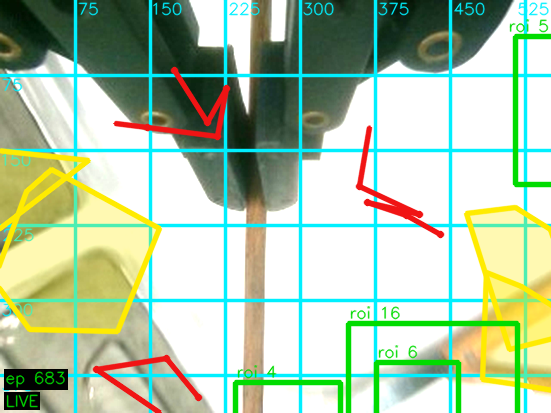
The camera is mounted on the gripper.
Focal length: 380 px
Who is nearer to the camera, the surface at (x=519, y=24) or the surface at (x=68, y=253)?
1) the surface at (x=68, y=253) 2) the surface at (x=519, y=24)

2

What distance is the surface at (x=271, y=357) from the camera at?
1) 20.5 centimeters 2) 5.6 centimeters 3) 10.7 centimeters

1

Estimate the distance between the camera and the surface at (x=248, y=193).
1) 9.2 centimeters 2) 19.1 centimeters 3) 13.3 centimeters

1

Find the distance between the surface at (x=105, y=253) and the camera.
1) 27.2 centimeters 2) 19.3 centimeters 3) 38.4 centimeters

2

